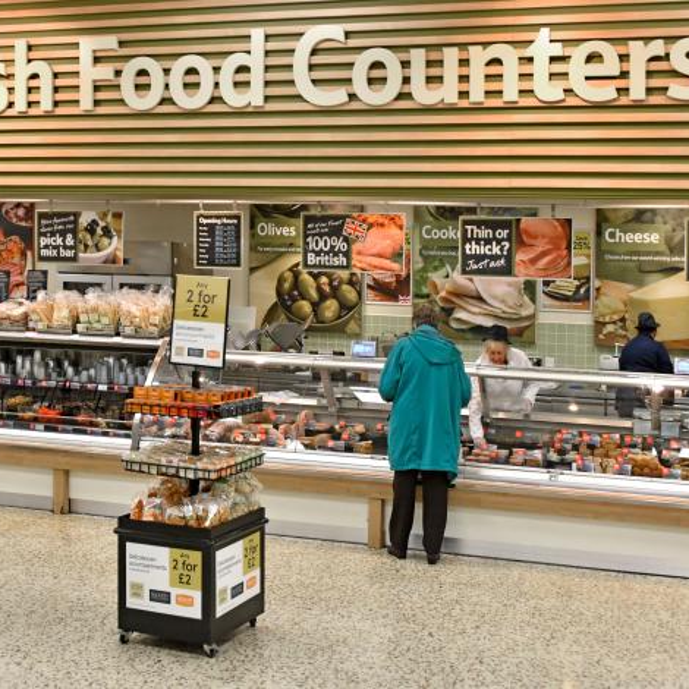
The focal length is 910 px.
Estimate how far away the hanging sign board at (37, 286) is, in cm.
1099.2
